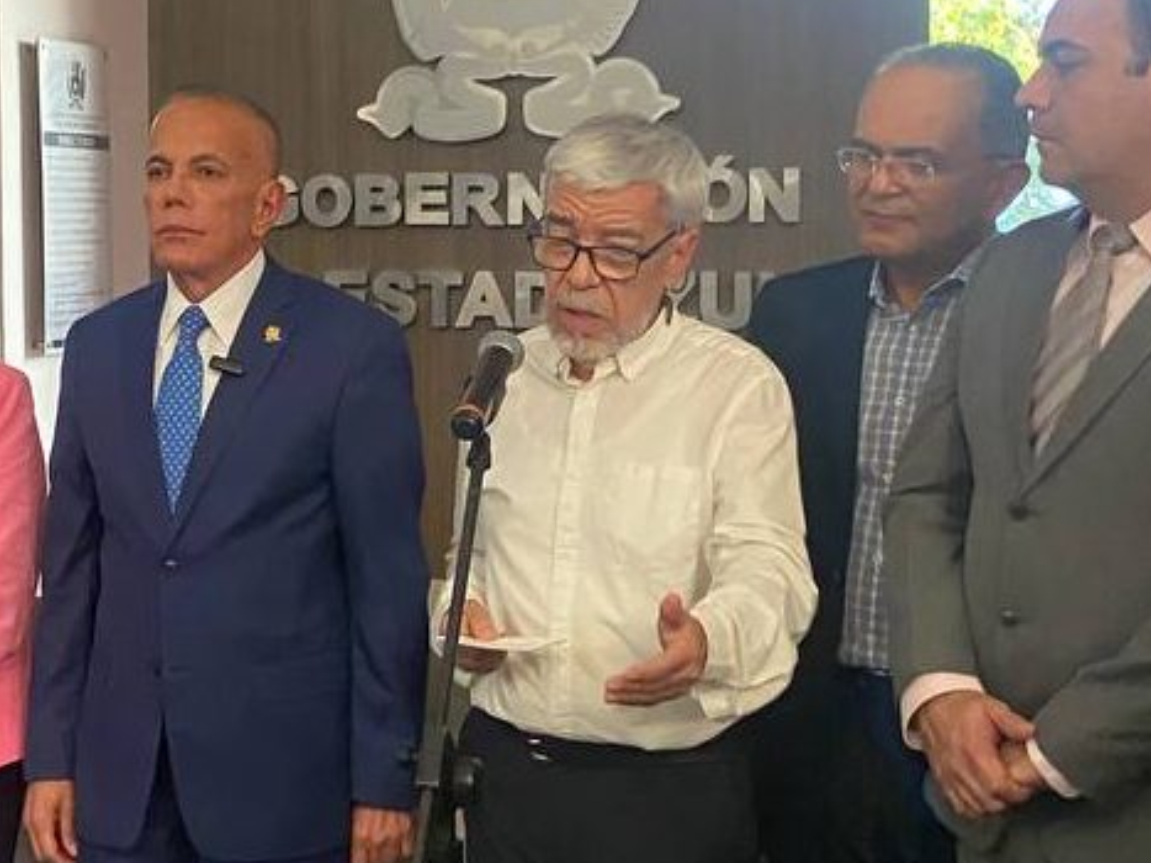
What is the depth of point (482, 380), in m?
1.91
